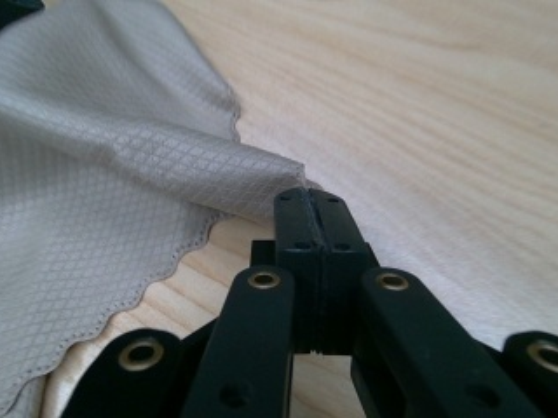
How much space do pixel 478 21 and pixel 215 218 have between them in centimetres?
14.3

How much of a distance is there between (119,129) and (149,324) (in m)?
0.058

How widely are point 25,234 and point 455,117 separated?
0.153 metres

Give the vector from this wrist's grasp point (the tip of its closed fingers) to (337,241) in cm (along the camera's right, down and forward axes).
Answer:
(0.5, -0.2, -3.2)

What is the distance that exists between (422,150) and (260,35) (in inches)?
3.47

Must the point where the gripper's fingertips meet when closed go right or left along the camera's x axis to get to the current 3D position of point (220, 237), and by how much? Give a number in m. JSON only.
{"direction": "left", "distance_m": 0.025}

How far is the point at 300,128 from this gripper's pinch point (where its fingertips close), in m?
0.050

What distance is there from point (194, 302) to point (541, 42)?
0.552 feet

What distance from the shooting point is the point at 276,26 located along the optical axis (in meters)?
0.170

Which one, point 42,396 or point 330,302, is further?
point 42,396

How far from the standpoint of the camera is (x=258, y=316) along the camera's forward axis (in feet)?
0.205

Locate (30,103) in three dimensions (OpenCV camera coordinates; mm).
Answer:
(-75, -32, 112)

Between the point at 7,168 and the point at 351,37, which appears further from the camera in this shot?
the point at 351,37

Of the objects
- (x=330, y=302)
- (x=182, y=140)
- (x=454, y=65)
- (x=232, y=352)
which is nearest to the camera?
(x=232, y=352)

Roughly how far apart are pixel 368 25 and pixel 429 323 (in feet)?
0.476

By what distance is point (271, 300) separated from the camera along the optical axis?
2.61 inches

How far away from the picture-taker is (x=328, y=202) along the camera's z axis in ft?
0.319

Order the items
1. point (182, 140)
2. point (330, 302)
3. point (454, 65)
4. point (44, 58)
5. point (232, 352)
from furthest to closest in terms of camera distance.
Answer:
point (454, 65), point (44, 58), point (182, 140), point (330, 302), point (232, 352)

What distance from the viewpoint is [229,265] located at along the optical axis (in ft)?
0.386

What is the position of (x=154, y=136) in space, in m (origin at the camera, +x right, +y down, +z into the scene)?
(-0.035, -0.020, 0.106)

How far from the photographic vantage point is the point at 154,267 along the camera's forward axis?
0.360ft

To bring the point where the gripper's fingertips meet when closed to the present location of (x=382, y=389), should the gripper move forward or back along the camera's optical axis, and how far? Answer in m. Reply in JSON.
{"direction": "back", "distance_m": 0.046}

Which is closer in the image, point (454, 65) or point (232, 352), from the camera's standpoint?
point (232, 352)

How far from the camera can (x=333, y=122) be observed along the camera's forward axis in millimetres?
143

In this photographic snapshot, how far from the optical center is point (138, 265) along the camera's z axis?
0.107 metres

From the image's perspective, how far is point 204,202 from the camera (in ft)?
0.353

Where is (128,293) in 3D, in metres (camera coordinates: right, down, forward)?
(-0.042, 0.024, 0.104)
